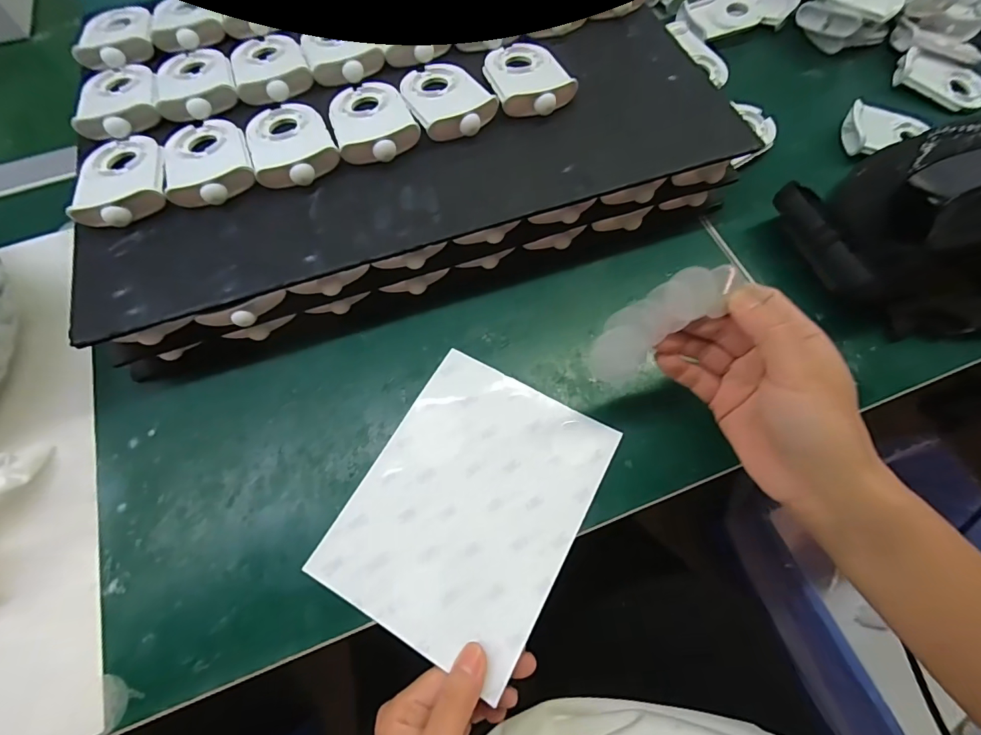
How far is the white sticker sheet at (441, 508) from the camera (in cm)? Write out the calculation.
Edges: (558, 400), (397, 638)
Actual span ≈ 18.6 cm
Span in pixels = √((558 − 397)² + (638 − 400)²) = 287 px
Focal length ≈ 440 px
Distance = focal length × actual span ÷ span in pixels = 440 × 18.6 ÷ 287 = 28.5 cm
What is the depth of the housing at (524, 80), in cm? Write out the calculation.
Edges: (486, 80), (576, 80)
Actual span ≈ 7.1 cm
Span in pixels = 576 − 486 = 90 px
Distance = focal length × actual span ÷ span in pixels = 440 × 7.1 ÷ 90 = 34.7 cm
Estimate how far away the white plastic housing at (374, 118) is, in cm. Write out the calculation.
Edges: (336, 142), (413, 116)
Actual span ≈ 6.1 cm
Span in pixels = √((413 − 336)² + (142 − 116)²) = 81 px
Distance = focal length × actual span ÷ span in pixels = 440 × 6.1 ÷ 81 = 33.1 cm
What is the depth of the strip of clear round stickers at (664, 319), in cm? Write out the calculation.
Edges: (589, 372), (736, 267)
Actual span ≈ 10.3 cm
Span in pixels = √((736 − 589)² + (372 − 267)²) = 181 px
Distance = focal length × actual span ÷ span in pixels = 440 × 10.3 ÷ 181 = 25.0 cm
